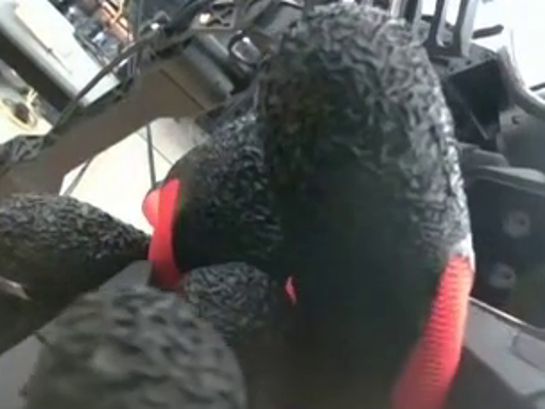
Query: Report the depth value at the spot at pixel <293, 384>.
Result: It's roughly 8.5 centimeters from the lens.
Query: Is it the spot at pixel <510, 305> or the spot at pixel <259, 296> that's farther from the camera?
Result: the spot at pixel <510, 305>
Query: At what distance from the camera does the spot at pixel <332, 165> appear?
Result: About 7.0 centimeters from the camera.
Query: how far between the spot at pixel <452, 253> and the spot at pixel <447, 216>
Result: Looks like 0.5 centimeters.
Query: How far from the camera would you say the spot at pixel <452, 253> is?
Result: Looks like 7.5 centimeters.
